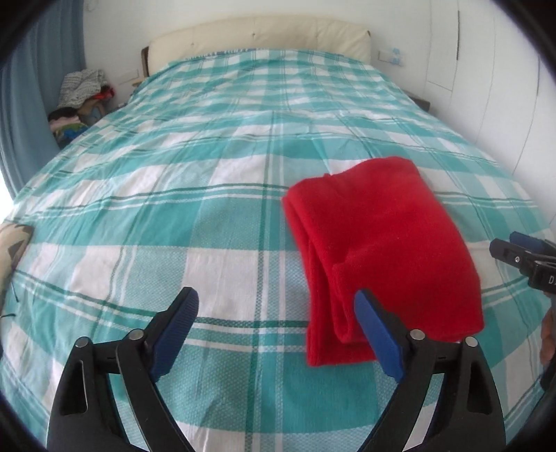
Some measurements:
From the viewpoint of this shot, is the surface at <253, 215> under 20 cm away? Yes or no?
No
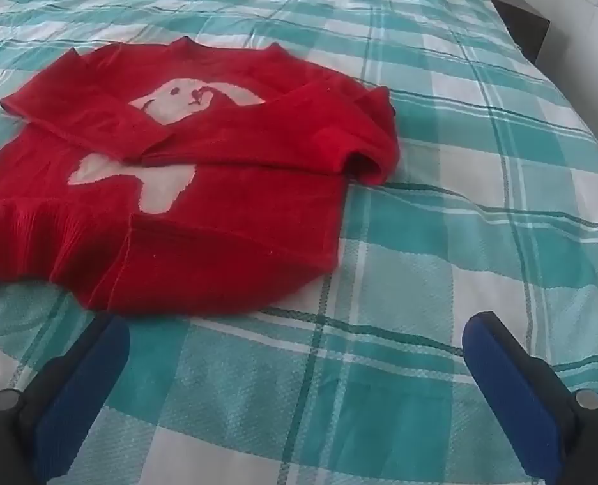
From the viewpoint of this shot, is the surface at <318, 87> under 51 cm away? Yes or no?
Yes
